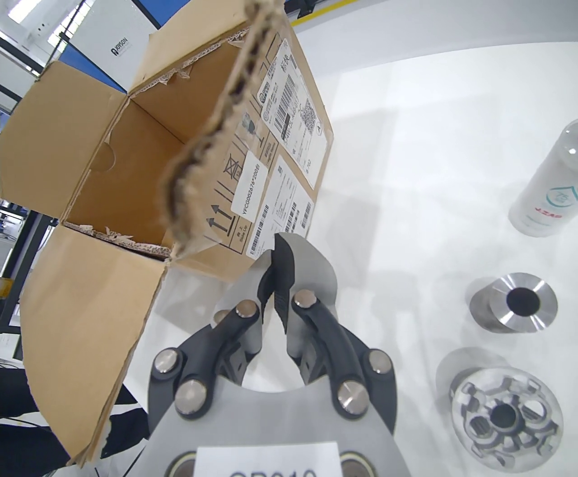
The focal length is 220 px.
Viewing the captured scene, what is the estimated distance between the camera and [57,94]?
12.05 inches

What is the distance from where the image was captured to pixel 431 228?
21.1cm

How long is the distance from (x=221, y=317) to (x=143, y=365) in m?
0.373

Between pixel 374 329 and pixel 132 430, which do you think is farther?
pixel 132 430

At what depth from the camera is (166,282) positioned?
388mm

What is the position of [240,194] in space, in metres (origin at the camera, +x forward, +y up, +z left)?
(0.168, 0.034, 0.032)

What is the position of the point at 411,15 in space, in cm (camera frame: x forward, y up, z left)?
(121.5, 142.7, -82.2)

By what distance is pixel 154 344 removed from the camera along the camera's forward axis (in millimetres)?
354

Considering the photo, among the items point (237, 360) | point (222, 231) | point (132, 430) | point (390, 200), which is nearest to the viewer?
point (237, 360)

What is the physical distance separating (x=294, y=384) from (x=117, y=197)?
1.295 ft

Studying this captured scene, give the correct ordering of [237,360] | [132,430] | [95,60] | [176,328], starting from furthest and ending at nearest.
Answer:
[95,60], [132,430], [176,328], [237,360]

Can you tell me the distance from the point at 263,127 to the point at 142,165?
12.80 inches

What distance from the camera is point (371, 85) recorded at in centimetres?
30.5

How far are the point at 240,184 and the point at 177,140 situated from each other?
1.204ft

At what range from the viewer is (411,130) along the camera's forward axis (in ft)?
0.826

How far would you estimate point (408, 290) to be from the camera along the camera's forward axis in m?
0.205

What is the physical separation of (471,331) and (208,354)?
211 mm

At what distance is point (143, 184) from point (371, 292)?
418 millimetres

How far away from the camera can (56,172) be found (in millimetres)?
319

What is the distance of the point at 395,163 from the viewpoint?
0.818ft

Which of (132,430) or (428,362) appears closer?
(428,362)

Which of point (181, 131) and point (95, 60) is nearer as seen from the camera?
point (181, 131)

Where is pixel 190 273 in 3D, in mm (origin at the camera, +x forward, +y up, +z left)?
(364, -57, 152)
